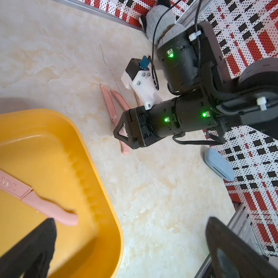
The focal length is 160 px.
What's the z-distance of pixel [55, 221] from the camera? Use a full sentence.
The distance from the camera to pixel [55, 221] comes out to 9.4in.
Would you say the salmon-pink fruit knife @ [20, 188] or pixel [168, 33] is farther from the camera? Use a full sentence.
As for the salmon-pink fruit knife @ [20, 188] and pixel [168, 33], the farther away is pixel [168, 33].
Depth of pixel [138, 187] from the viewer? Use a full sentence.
Pixel [138, 187] lies at roughly 14.1in from the camera.
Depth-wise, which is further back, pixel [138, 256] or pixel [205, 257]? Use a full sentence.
Between pixel [138, 256] and pixel [205, 257], the object deeper in the scene is pixel [205, 257].
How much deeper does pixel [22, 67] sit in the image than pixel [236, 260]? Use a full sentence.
The additional distance from the camera to pixel [22, 67], beyond pixel [236, 260], is 7.9in.
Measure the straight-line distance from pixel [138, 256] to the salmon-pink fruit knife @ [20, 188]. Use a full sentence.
The distance of pixel [138, 256] from the salmon-pink fruit knife @ [20, 188] is about 9.6in.
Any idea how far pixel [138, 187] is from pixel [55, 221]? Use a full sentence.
As the crow flies, pixel [138, 187] to pixel [55, 221] is 6.9in.
